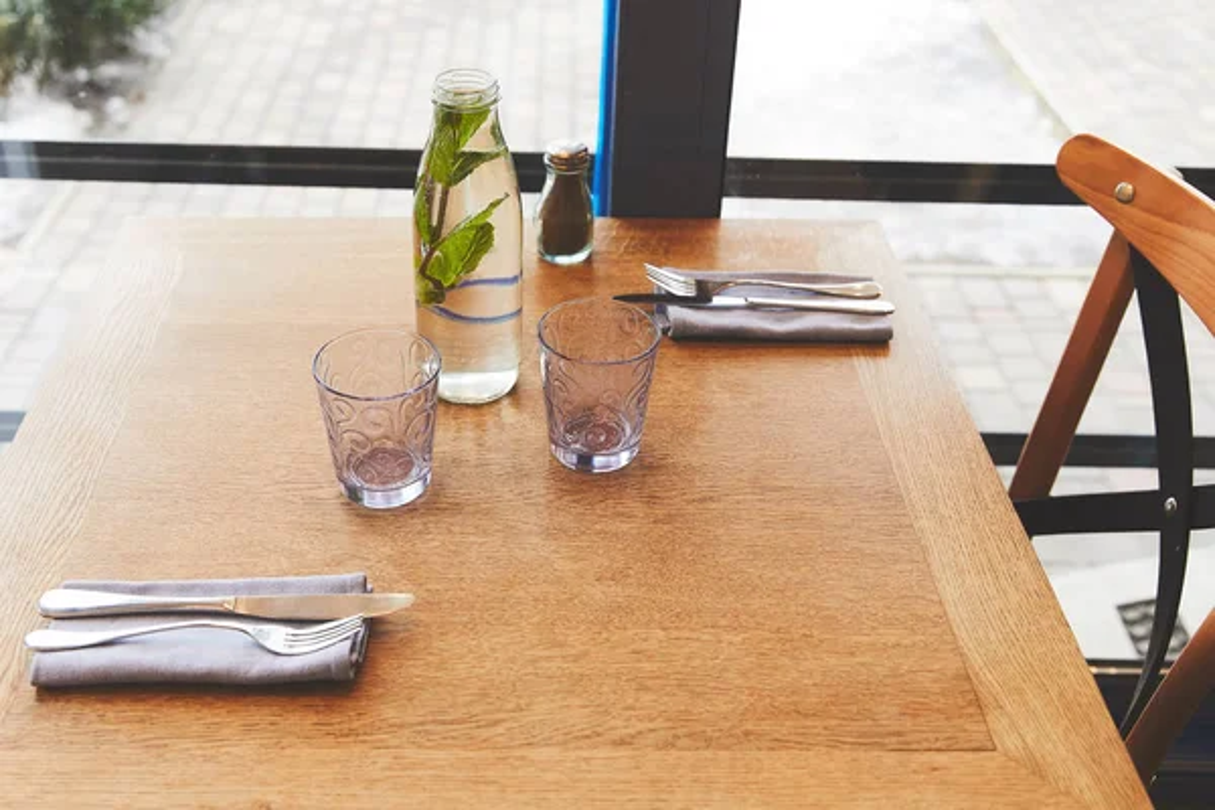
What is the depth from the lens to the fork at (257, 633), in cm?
76.1
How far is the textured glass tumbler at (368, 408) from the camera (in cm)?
90.5
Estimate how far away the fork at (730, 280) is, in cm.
116.7
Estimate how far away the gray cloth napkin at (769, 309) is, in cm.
112.8
